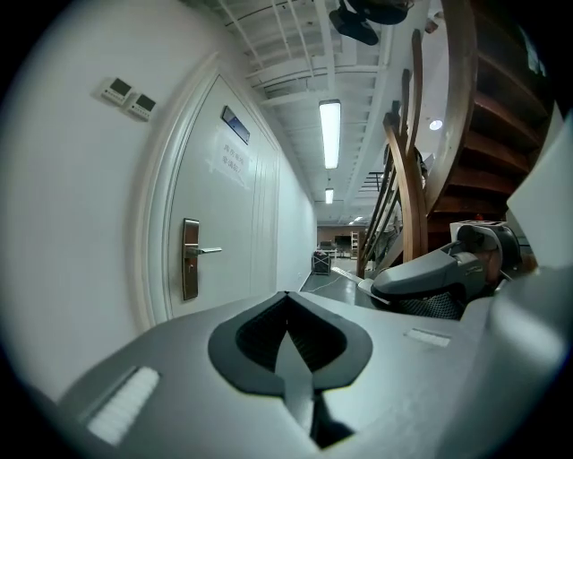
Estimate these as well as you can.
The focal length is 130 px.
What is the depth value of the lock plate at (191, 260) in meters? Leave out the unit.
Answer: 0.47
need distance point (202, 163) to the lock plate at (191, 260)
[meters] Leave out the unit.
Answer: 0.42
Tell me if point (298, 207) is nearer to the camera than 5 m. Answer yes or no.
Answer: yes
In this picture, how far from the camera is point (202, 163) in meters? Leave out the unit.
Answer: 0.51
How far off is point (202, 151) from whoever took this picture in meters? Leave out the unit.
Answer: 0.50
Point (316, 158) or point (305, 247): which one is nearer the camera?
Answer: point (316, 158)
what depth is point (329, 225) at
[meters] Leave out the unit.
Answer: 3.91
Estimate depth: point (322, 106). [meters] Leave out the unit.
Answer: 0.90
